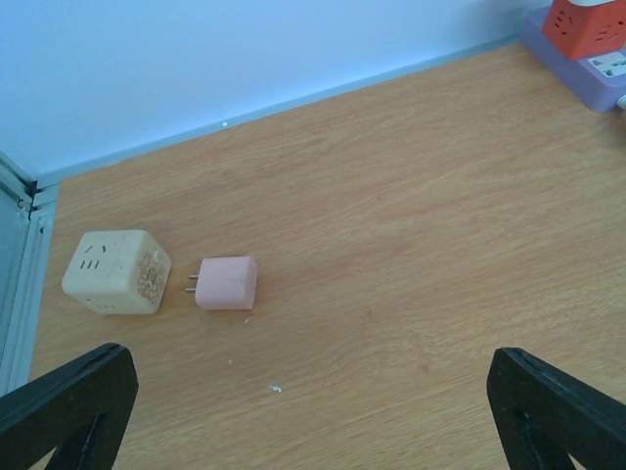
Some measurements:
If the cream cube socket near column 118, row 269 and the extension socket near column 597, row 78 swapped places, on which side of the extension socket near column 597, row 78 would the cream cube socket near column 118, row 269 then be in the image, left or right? right
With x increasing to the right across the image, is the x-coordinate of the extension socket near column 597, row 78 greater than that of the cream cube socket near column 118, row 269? yes
